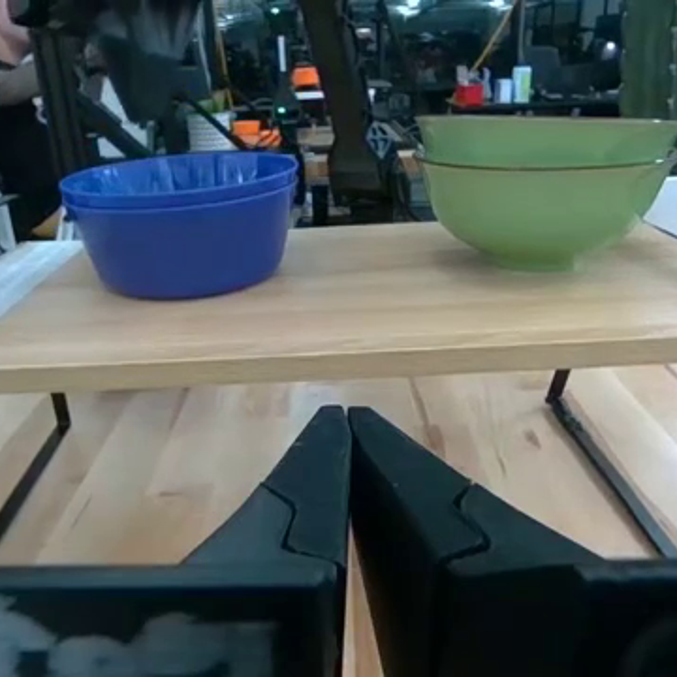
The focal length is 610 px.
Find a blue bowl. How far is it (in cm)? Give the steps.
Location: (183, 252)
Edge pixels: (91, 257), (284, 237)
Size in the image = sqrt((284 - 91)^2 + (257 - 237)^2) = 194 px
Real size ≈ 9.1 cm
Depth = focal length * real size / size in the image = 610 * 9.1 / 194 = 28.6 cm
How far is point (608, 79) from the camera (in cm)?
344.4
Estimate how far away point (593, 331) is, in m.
0.231
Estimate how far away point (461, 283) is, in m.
0.286
